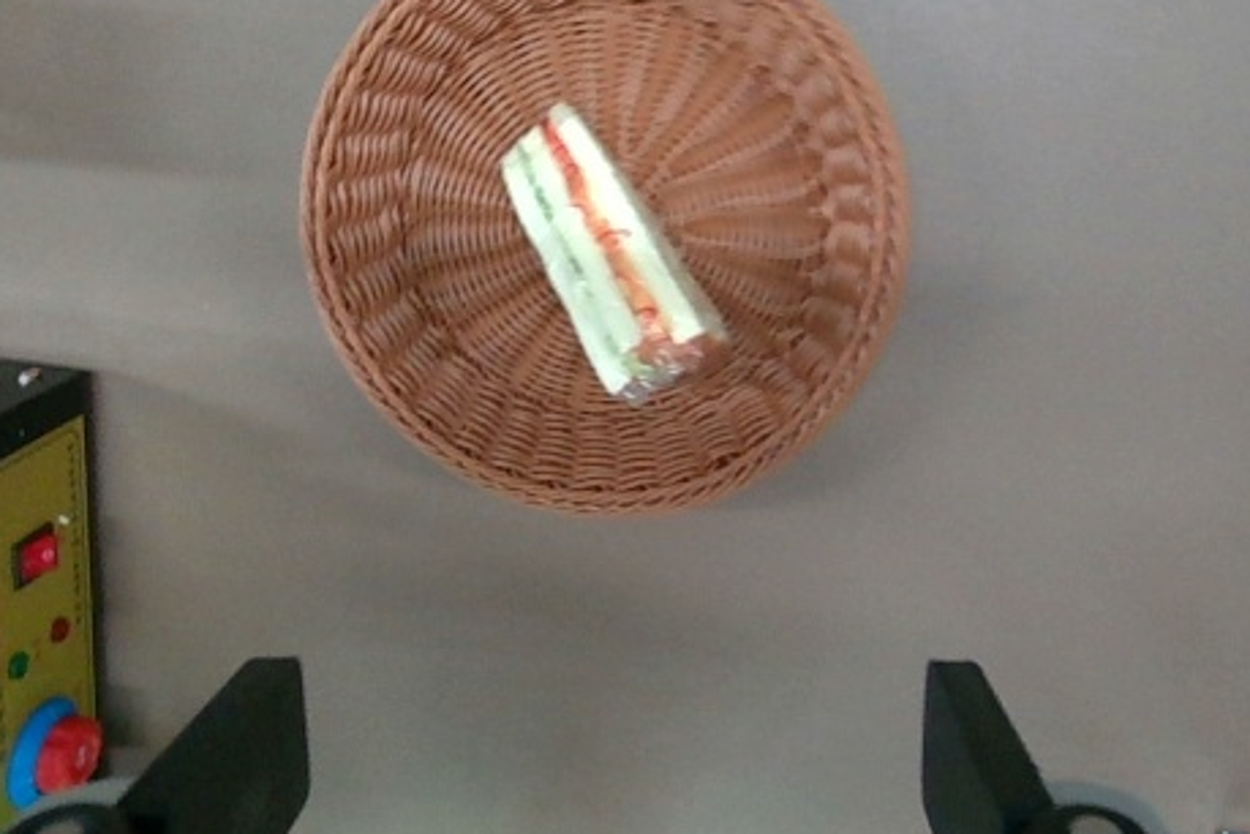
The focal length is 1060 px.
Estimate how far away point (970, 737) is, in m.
0.124
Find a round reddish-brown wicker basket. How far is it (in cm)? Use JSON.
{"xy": [393, 350], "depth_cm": 54.8}
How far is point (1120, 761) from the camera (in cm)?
63.9
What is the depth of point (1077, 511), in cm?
59.8
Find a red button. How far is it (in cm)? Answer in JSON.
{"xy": [72, 753], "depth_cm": 57.9}
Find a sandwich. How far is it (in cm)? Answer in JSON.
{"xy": [611, 252], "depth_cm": 47.4}
